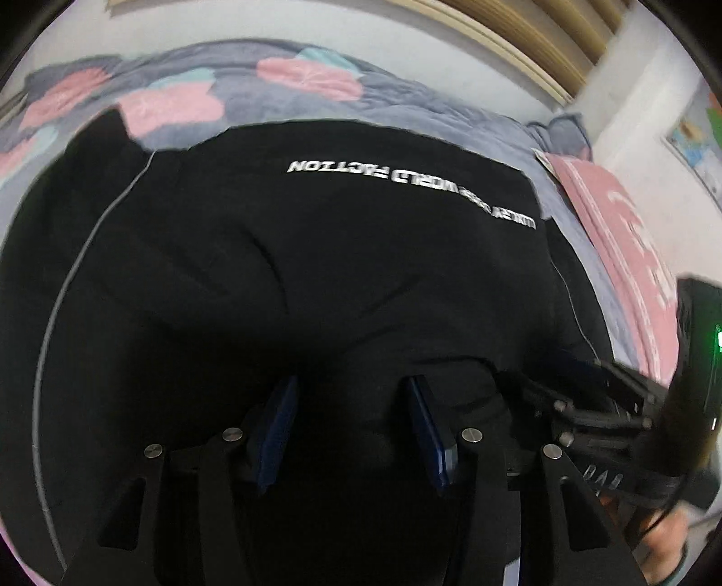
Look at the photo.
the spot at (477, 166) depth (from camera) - 0.17 m
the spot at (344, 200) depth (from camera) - 0.13 m
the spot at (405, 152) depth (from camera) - 0.15 m
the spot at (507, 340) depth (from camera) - 0.14 m
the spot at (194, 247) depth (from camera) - 0.12 m
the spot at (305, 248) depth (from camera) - 0.13 m
